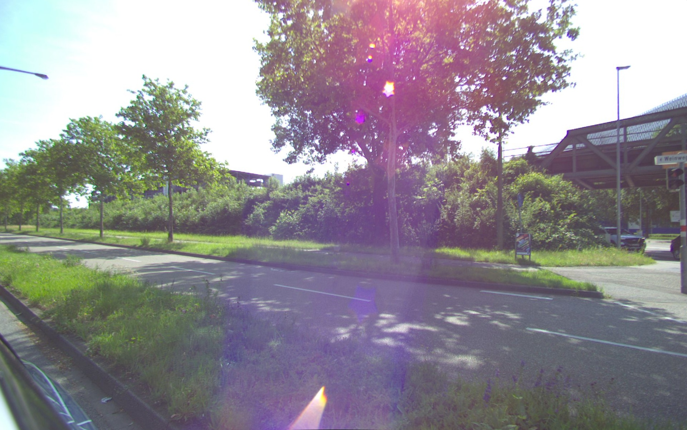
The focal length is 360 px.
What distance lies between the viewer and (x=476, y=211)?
73.4 ft

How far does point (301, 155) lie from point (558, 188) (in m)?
17.9

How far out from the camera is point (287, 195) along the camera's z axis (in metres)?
39.0

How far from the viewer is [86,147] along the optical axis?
31.8m

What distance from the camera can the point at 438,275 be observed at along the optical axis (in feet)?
34.3

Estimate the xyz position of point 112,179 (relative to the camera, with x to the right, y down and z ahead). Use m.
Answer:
(-19.81, -2.90, 31.33)

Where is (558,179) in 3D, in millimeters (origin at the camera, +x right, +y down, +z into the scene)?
(14595, -2216, 23654)

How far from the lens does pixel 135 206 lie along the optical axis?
6584 cm

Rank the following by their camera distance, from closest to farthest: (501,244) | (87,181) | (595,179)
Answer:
(501,244) < (595,179) < (87,181)

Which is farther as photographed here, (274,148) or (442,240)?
(274,148)

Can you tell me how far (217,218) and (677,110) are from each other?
129ft

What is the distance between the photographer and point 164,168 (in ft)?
73.5

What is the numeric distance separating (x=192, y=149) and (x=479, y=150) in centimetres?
2050

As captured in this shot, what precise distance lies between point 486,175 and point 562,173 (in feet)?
24.5

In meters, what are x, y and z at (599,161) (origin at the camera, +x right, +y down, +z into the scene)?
(18.63, -3.65, 25.46)

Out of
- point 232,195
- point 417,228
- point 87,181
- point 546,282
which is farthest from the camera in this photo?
point 232,195

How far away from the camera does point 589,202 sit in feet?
71.5

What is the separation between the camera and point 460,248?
2149 cm

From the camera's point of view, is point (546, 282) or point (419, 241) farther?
point (419, 241)

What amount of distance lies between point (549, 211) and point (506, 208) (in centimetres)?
223

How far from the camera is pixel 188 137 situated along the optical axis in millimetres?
24137

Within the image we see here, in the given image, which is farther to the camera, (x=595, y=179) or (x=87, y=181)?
(x=87, y=181)

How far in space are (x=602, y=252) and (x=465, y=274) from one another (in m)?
9.68
